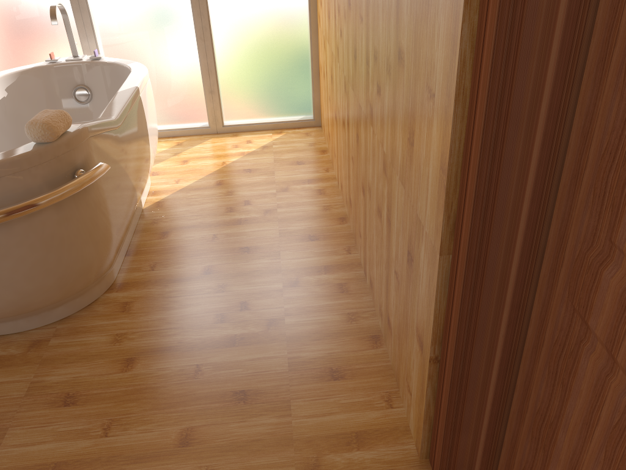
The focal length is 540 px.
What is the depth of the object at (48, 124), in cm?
168.4
